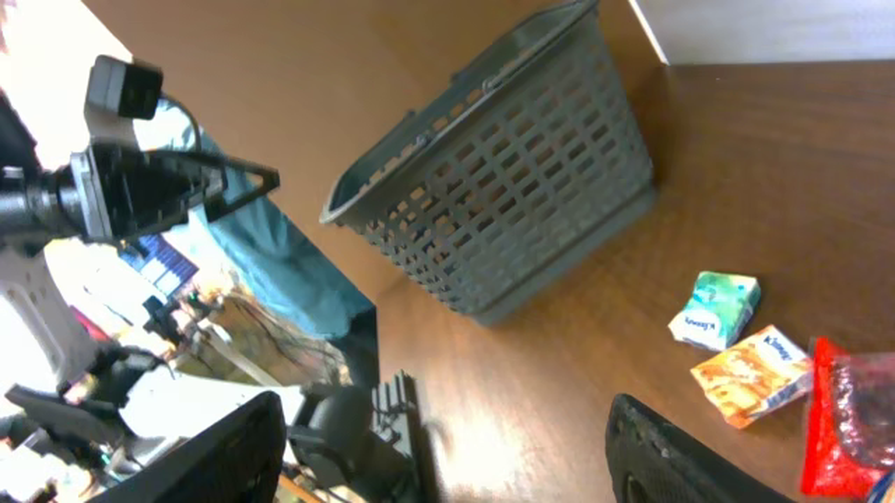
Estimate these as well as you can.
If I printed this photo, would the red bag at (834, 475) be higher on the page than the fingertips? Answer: no
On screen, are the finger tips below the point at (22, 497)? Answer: no
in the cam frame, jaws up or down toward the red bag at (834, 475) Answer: down
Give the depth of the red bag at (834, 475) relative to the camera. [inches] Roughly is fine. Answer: 11
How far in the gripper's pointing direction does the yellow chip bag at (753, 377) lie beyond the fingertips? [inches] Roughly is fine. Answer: 8
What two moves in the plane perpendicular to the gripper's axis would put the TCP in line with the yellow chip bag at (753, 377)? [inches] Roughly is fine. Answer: right 9; down 6
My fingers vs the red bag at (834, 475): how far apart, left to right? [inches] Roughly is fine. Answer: right 9
